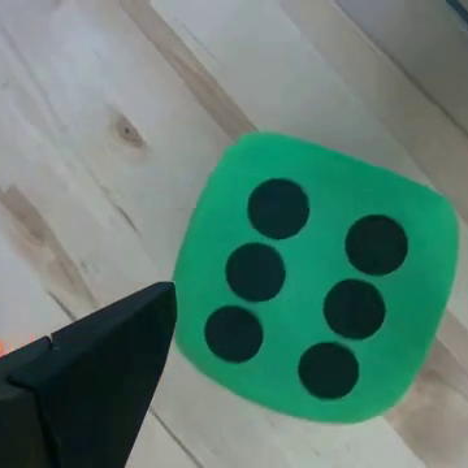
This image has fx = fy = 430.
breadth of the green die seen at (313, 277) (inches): 3
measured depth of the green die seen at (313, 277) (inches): 5
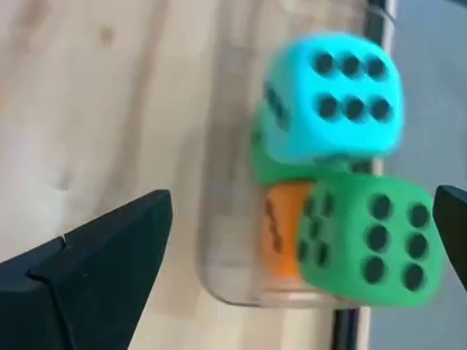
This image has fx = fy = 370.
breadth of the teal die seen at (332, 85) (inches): 4
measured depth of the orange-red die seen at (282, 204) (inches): 12
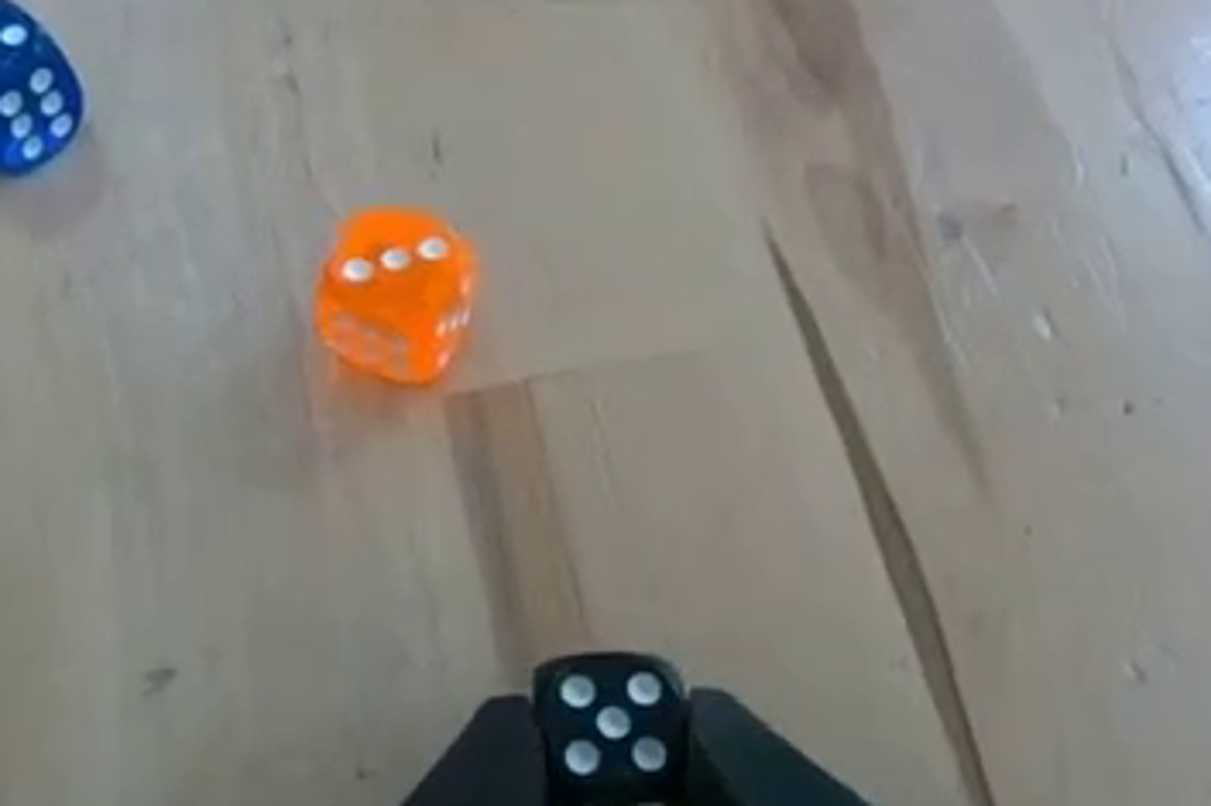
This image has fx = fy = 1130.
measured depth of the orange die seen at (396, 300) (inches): 5
